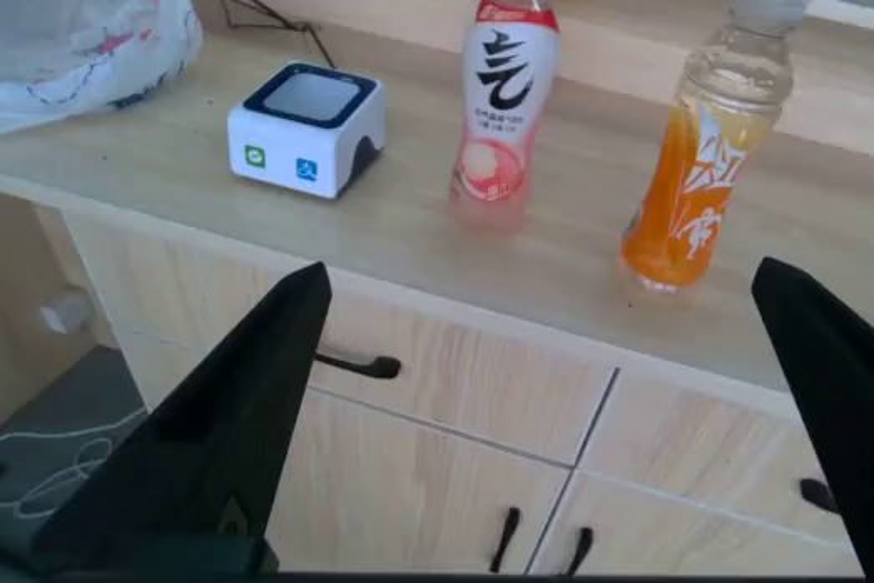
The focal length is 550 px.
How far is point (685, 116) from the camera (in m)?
0.332
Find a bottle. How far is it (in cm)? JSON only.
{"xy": [513, 39], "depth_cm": 34.1}
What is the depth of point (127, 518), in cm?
6.2
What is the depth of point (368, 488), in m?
0.595
